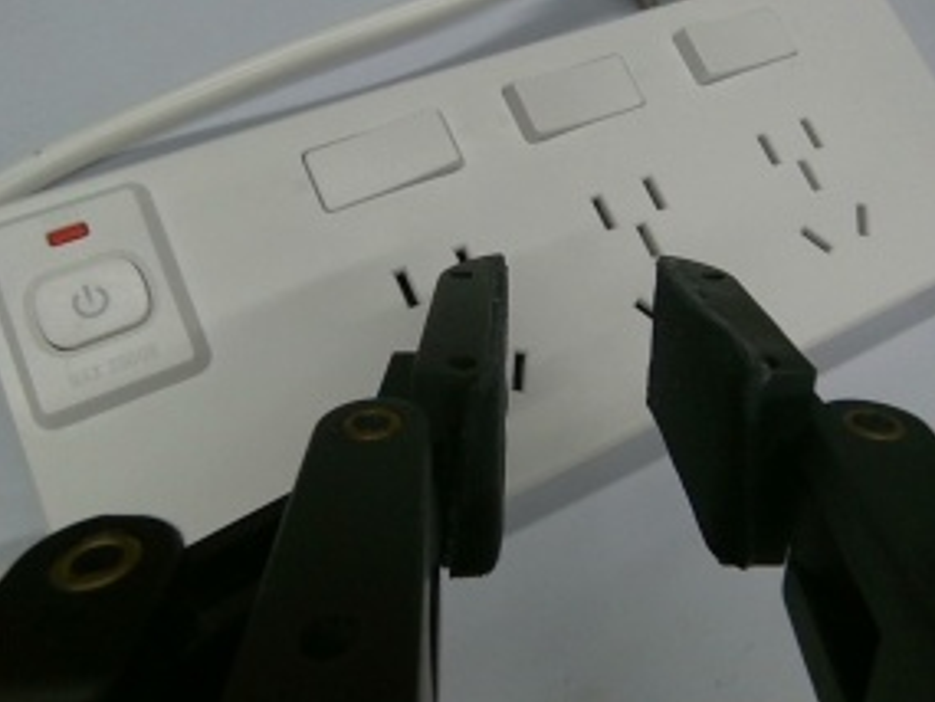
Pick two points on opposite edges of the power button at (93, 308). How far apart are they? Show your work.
Actual size ≈ 1.4 cm
Edge pixels: (78, 265), (103, 336)
Apparent size = sqrt((103 - 78)^2 + (336 - 265)^2) = 75 px
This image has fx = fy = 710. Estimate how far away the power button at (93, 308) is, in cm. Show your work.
Depth = focal length * actual size / apparent size = 710 * 1.4 / 75 = 13.3 cm
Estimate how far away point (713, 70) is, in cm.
16.0
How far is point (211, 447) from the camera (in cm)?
12.2
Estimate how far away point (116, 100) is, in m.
0.161
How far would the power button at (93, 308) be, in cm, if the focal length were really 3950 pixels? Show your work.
Depth = focal length * actual size / apparent size = 3950 * 1.4 / 75 = 73.7 cm
